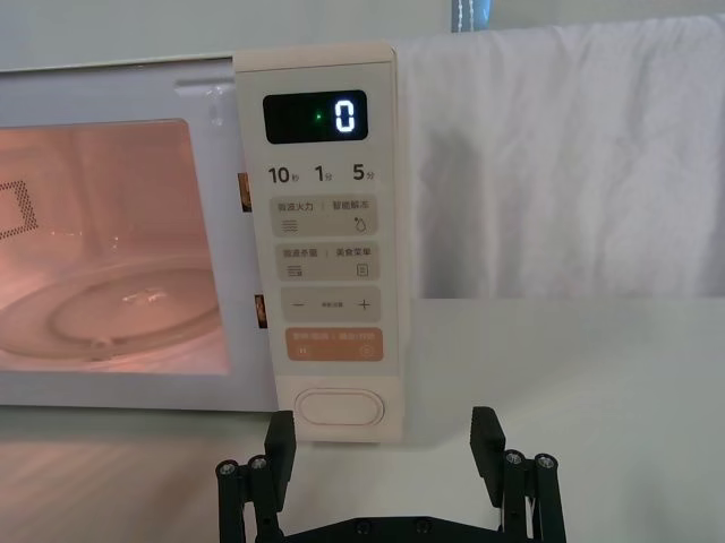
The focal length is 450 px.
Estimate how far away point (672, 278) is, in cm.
58.1
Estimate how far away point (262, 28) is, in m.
0.715
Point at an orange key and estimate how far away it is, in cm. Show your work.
Position in the image: (337, 345)
Edge pixels: (287, 344), (382, 344)
Apparent size = 382 - 287 = 95 px
True size ≈ 5.8 cm
Depth = focal length × true size / apparent size = 450 × 5.8 / 95 = 27.5 cm
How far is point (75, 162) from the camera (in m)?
0.551
